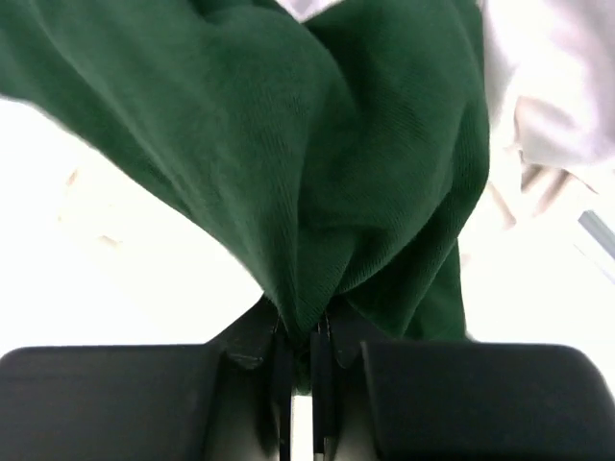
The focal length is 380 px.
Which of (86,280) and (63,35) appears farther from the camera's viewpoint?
(86,280)

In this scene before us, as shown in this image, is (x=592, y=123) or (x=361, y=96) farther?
(x=592, y=123)

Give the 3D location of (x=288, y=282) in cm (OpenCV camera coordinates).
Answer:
(-0.4, 1.3, 9.5)

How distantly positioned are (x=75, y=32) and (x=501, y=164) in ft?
0.563

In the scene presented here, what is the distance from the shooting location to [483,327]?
0.211 meters

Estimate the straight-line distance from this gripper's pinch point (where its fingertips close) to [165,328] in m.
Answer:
0.118

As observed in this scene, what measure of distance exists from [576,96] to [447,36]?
68 mm

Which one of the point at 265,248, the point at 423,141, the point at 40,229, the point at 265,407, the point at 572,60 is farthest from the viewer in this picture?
the point at 40,229

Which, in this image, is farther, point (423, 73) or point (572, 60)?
point (572, 60)

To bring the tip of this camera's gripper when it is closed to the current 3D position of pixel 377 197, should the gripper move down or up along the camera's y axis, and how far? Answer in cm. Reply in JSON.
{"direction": "up", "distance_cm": 3.0}

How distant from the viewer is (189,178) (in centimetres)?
10.5

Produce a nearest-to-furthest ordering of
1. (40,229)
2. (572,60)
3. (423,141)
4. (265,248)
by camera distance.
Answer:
(265,248) < (423,141) < (572,60) < (40,229)

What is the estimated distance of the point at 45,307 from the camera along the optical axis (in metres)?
0.226

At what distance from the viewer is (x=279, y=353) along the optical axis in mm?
85

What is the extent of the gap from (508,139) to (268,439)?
0.508ft

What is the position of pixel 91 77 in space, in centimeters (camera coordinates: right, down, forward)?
(-6.4, -4.6, 11.3)

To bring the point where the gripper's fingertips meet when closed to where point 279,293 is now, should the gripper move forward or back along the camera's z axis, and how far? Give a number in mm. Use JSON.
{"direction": "back", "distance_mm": 54}

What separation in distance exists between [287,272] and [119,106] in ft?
0.234

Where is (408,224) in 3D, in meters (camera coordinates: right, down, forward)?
(0.029, -0.001, 0.106)

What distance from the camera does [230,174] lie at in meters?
0.098

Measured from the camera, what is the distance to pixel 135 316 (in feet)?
0.733

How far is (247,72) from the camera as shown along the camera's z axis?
9.9 centimetres

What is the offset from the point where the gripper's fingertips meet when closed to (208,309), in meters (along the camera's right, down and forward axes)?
(-0.056, 0.026, 0.071)

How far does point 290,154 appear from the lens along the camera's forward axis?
9.9cm

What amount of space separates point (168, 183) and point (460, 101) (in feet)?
0.324

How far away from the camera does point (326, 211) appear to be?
0.341ft
